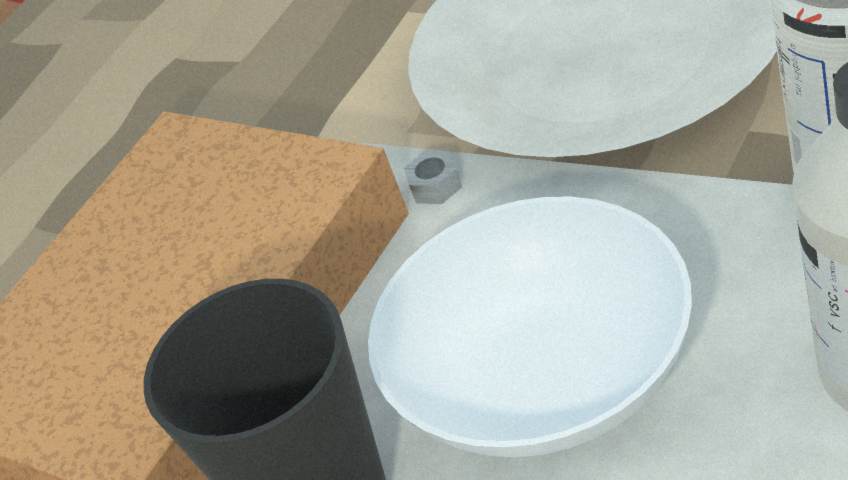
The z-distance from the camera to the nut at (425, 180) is 29.9 in.
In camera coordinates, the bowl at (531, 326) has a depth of 26.8 in.
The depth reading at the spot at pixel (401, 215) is 29.9 in.
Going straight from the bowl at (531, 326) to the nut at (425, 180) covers 4.6 in.
